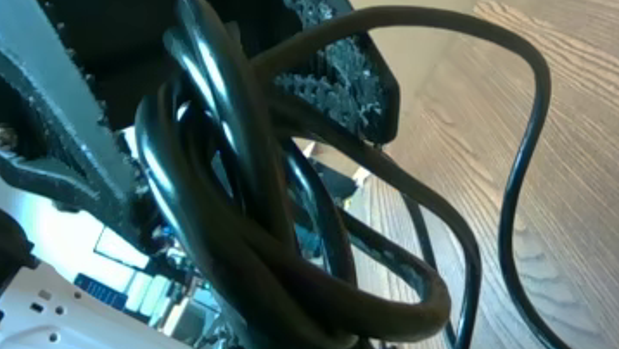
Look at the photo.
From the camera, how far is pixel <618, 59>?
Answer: Depth: 47.4 centimeters.
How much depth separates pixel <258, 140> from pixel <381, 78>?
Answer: Just about 4.0 centimeters.
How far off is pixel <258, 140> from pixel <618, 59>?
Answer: Around 49.4 centimeters.
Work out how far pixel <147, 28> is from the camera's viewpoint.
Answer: It's 15.0 centimeters away.
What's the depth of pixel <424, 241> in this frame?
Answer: Maybe 66.8 centimeters.
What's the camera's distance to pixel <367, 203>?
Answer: 93.0 centimeters from the camera.
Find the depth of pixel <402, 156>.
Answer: Around 86.7 centimeters.
